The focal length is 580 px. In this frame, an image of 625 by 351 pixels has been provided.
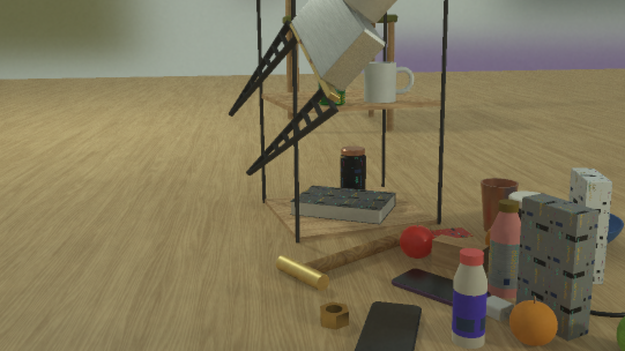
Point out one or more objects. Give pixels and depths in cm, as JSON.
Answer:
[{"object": "book", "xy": [346, 204], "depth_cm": 124.7}, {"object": "nut", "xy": [334, 315], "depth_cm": 81.7}, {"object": "charger", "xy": [498, 308], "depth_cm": 82.9}]

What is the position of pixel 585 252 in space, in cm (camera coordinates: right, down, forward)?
(35.5, 9.9, 75.7)

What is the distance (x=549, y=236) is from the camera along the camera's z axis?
2.566ft

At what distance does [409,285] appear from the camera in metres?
0.93

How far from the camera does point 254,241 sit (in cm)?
115.7

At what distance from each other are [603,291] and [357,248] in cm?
40.2

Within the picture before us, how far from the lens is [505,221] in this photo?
882 millimetres

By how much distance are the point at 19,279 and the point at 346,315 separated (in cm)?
56.7

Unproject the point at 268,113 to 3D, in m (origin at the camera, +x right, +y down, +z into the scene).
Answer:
(-0.214, -0.306, 2.868)

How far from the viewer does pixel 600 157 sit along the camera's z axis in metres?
1.84

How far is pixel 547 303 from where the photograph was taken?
2.631 ft

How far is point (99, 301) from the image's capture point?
91.7 centimetres

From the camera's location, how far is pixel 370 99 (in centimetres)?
116.7
